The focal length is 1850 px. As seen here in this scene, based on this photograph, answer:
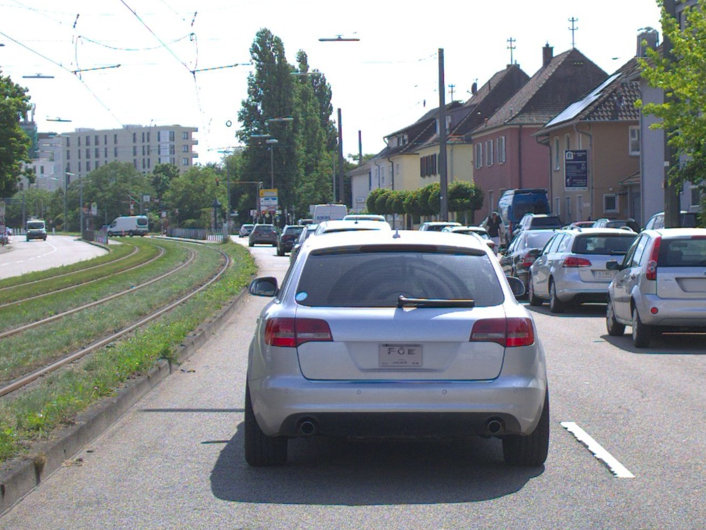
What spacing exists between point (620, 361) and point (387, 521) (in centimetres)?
1105

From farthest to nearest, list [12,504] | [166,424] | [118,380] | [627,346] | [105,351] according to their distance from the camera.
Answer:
[627,346] → [105,351] → [118,380] → [166,424] → [12,504]

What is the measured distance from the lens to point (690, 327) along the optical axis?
22.9 meters

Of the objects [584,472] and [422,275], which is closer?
[422,275]

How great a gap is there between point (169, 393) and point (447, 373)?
21.9 feet

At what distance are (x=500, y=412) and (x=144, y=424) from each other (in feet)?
15.3

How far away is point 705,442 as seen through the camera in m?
13.0

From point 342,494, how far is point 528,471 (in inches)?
46.7

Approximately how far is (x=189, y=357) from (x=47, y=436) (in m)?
7.03

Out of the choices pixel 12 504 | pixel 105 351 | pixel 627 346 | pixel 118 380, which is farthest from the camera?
pixel 627 346

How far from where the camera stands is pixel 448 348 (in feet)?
33.4

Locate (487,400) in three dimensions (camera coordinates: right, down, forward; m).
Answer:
(0.74, 0.74, 10.14)

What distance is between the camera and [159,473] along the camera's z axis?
11237 mm

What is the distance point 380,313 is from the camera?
1019cm

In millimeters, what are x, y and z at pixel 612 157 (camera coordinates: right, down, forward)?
(11188, -4591, 79736)

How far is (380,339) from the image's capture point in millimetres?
10184

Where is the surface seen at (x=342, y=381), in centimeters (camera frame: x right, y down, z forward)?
(-6, 64, 1021)

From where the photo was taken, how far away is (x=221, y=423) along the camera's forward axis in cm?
1420

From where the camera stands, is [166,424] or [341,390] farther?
[166,424]

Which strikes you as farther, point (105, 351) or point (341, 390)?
point (105, 351)

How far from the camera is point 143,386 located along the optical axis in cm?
1564

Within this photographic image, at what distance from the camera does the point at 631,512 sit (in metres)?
9.93

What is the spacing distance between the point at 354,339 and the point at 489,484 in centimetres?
129
